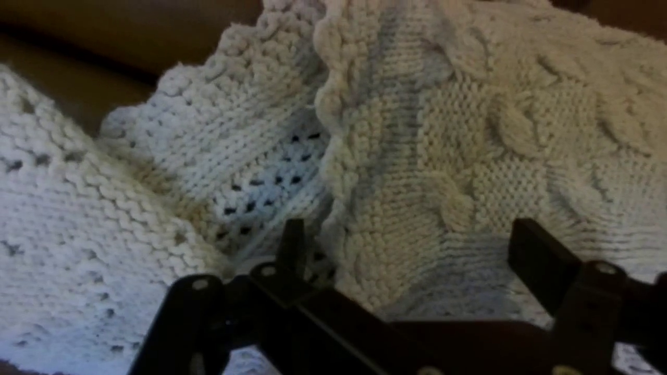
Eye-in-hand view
(1) Let me know the depth of the spot at pixel (2,192).
A: 135 mm B: 256 mm C: 71 mm D: 37 mm
Solution: A
(2) Give me the range from the camera to the spot at pixel (531,154).
A: 313 mm B: 164 mm
Solution: B
(3) From the camera's point of view, is the spot at pixel (57,209) more than 64 mm away?
A: Yes B: No
Solution: A
